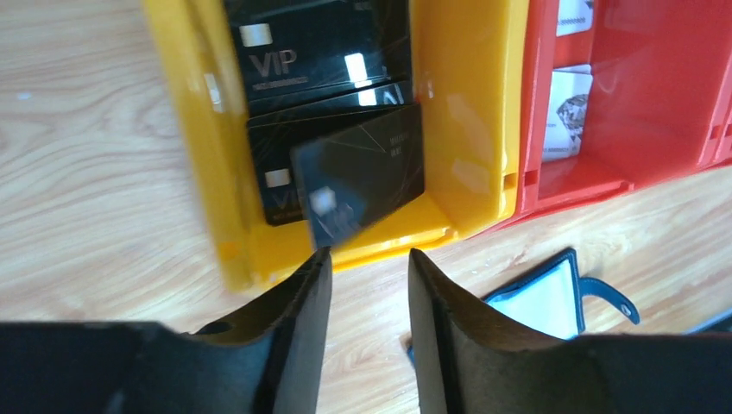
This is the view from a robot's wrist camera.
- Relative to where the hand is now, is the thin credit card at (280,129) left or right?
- It's left for the thin credit card at (280,129).
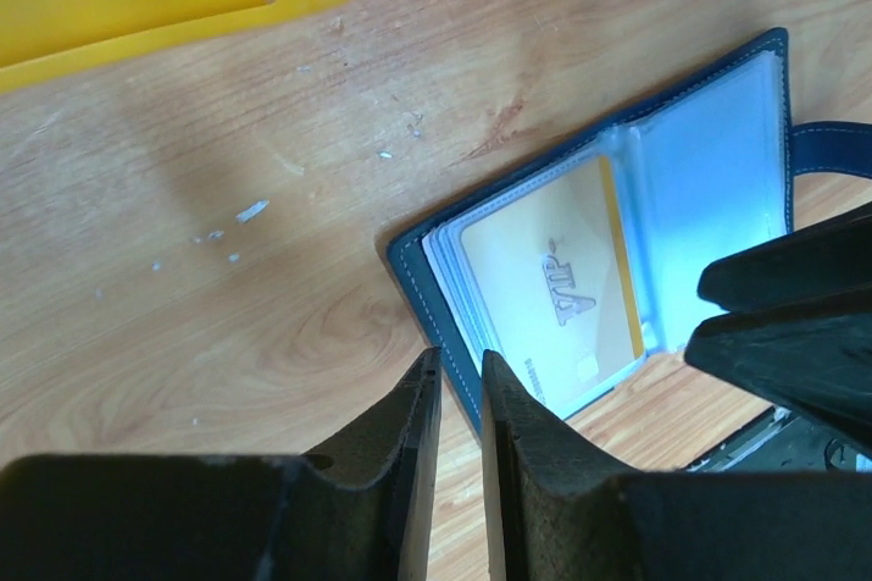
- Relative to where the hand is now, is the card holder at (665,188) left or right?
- It's right for the card holder at (665,188).
